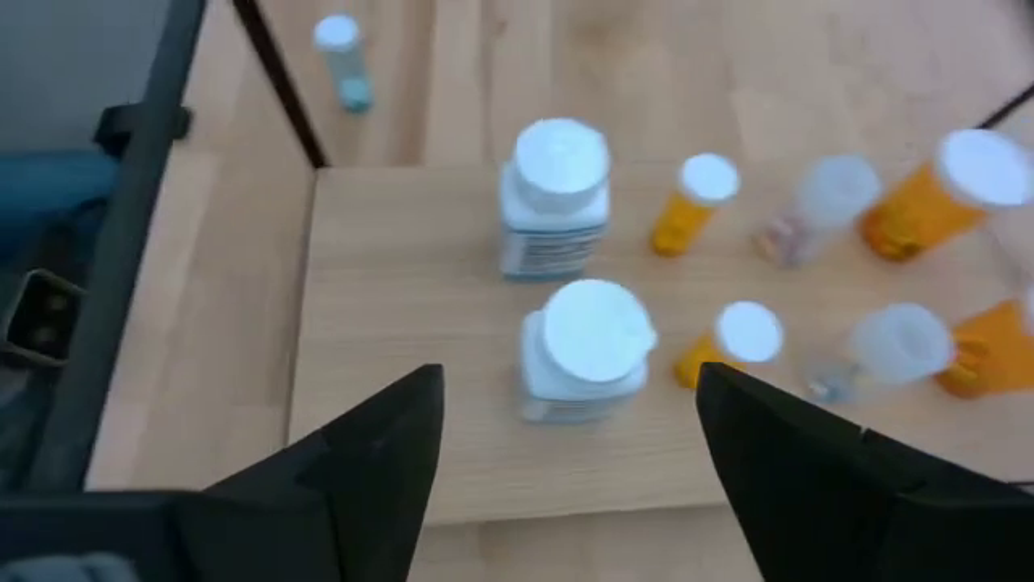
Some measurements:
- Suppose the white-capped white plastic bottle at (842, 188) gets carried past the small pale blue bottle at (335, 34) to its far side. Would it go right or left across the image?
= left
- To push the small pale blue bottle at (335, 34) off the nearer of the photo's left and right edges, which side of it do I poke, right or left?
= right
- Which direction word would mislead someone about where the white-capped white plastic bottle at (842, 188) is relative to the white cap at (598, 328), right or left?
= left
